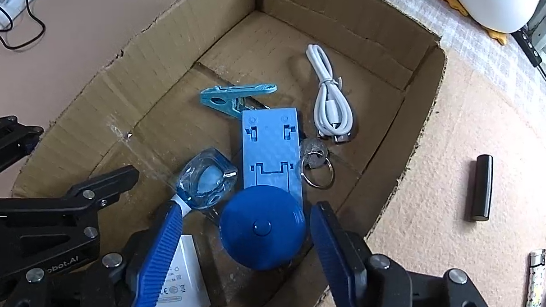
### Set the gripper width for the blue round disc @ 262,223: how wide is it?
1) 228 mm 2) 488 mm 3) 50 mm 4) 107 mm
3)

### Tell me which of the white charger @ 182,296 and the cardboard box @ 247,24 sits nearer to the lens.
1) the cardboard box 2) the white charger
2)

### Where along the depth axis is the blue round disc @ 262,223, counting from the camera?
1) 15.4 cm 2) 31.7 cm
1)

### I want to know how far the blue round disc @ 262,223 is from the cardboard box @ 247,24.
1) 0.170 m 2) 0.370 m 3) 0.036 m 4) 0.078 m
1)

